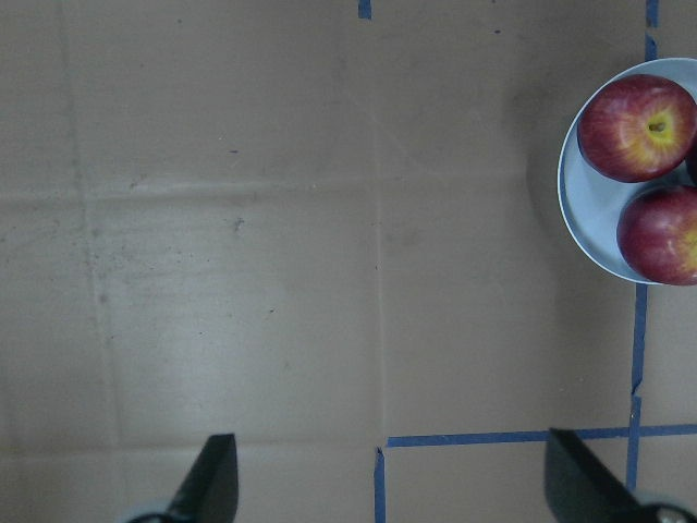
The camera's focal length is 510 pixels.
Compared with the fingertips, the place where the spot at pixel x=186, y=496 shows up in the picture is lower.
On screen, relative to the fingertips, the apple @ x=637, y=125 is higher.
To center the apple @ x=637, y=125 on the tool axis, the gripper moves 7 inches to the right and 5 inches up.
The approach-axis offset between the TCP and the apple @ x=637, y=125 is 8 inches.
